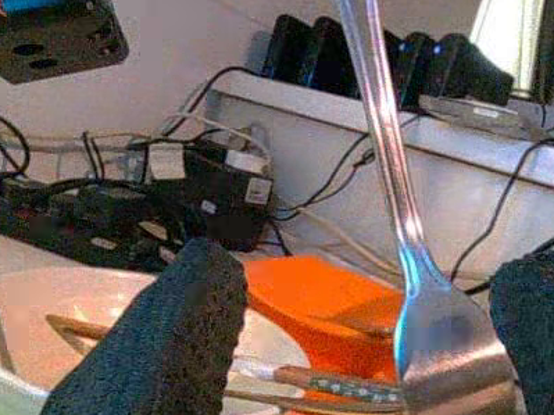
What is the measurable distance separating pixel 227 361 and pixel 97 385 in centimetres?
3.0

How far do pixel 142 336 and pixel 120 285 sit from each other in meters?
0.262

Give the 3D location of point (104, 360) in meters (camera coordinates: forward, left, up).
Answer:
(0.071, 0.021, -0.019)

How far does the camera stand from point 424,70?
0.700m

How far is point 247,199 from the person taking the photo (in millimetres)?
723

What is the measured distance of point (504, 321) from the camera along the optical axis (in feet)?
0.318

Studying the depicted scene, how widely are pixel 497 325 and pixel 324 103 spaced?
2.182 feet

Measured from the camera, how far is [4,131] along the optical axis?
72.0 cm

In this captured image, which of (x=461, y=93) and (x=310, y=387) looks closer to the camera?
(x=310, y=387)

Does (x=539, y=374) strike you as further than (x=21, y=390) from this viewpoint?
No

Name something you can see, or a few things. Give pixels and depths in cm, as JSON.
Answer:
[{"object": "white bowl", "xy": [21, 350], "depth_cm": 25.7}, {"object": "orange dish", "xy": [313, 301], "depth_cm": 52.3}]

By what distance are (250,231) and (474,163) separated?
0.988 feet

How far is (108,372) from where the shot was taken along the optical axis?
0.068 meters

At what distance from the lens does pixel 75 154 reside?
2.593 feet

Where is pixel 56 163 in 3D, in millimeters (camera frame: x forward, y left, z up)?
(774, 289, 58)

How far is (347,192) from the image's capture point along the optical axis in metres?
0.709

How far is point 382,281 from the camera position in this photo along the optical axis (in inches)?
24.63

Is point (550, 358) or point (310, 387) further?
point (310, 387)
